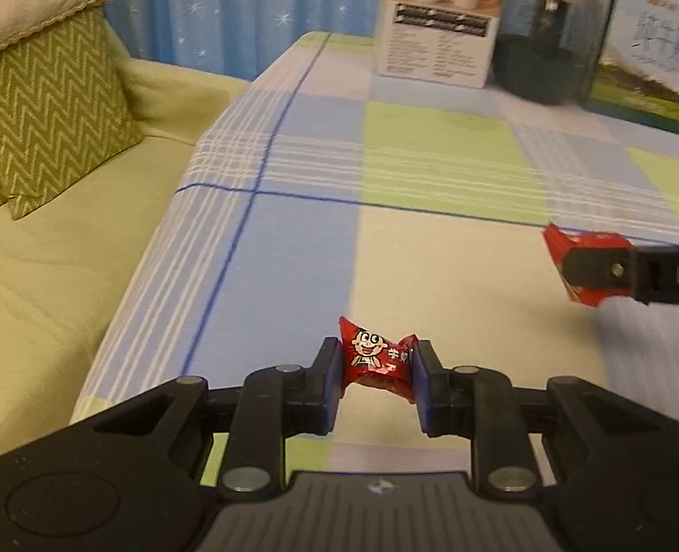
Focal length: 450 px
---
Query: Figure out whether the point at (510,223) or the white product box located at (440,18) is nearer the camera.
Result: the point at (510,223)
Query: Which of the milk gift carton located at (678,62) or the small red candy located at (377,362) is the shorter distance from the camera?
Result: the small red candy
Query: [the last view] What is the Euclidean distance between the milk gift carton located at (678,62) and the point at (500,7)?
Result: about 0.261 m
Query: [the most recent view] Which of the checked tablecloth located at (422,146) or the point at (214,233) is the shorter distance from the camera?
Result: the point at (214,233)
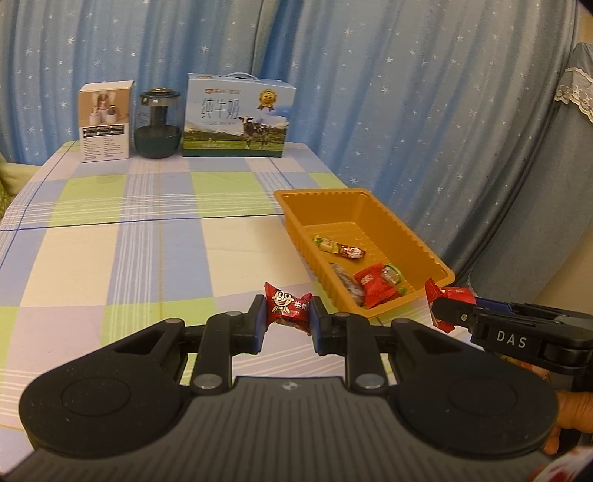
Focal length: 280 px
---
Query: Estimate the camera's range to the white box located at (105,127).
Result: about 0.515 m
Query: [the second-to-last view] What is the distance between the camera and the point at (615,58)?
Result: about 0.440 m
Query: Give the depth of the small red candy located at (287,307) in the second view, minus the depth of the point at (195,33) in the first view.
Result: -0.837 m
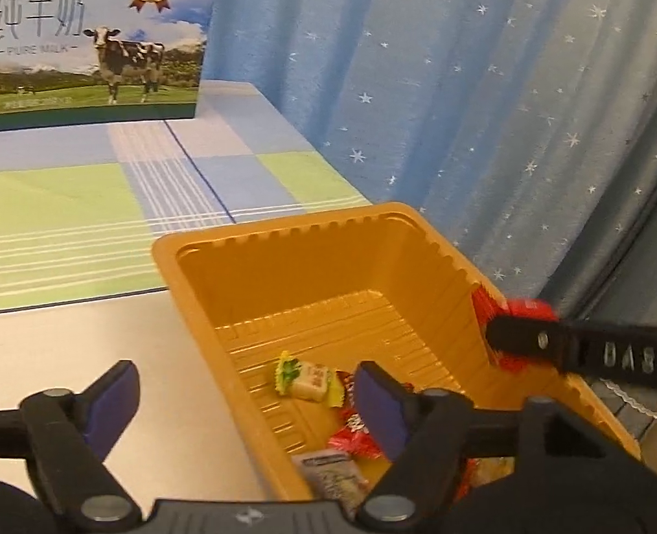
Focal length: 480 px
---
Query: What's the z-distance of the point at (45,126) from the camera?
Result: about 0.439 m
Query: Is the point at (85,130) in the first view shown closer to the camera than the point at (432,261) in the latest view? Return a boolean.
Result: false
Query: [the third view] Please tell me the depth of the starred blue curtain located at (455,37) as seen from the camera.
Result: about 0.765 m
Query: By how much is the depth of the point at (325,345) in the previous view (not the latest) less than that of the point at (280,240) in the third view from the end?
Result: 0.189 m
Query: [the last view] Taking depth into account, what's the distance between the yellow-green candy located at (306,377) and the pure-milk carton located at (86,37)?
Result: about 0.396 m
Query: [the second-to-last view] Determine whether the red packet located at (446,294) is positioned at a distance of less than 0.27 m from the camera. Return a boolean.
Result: true
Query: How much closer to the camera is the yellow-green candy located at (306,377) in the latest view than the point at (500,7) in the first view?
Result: 0.136 m
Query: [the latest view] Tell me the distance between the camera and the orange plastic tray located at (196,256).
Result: about 0.282 m
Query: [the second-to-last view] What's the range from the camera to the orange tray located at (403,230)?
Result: about 0.472 m
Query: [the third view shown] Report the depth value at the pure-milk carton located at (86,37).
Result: about 0.409 m
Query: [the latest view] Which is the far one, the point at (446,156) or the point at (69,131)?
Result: the point at (446,156)
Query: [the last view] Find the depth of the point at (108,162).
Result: about 0.426 m
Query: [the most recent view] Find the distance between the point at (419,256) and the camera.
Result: about 0.373 m
